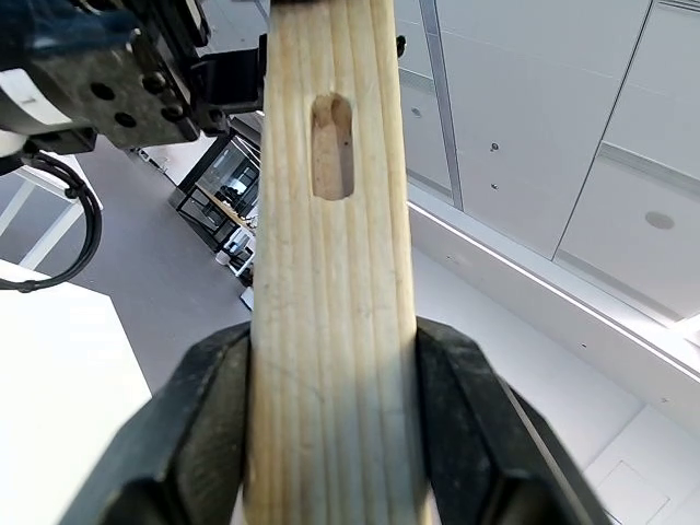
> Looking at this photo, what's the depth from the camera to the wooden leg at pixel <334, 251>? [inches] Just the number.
3.4
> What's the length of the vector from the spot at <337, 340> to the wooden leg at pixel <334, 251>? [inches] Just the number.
0.9
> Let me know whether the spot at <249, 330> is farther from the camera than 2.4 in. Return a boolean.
True
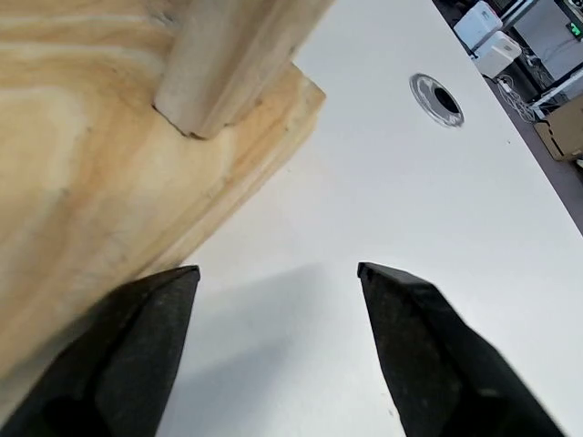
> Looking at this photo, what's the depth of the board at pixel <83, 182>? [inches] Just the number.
3.2
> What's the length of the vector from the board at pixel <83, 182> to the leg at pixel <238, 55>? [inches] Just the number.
2.3
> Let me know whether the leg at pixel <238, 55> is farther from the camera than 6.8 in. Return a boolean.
False
